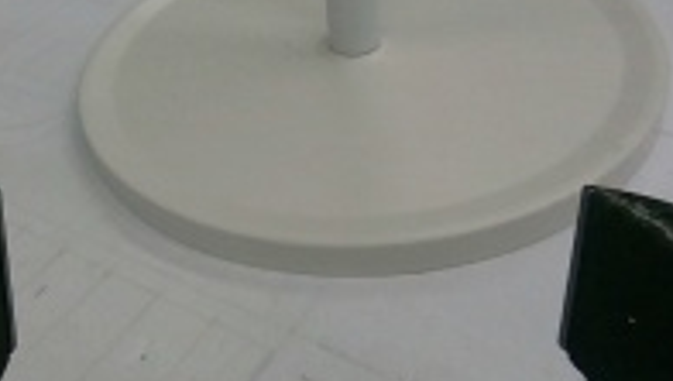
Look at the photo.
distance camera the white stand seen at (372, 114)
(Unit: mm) 248 millimeters from the camera.
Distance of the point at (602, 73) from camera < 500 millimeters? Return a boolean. true
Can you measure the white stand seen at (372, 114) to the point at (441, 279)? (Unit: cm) Somewhere around 6.4 centimeters.
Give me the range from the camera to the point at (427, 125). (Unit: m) Maybe 0.242 meters.
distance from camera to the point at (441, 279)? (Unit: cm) I'd estimate 21.0 centimeters.
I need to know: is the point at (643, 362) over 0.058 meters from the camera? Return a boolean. true
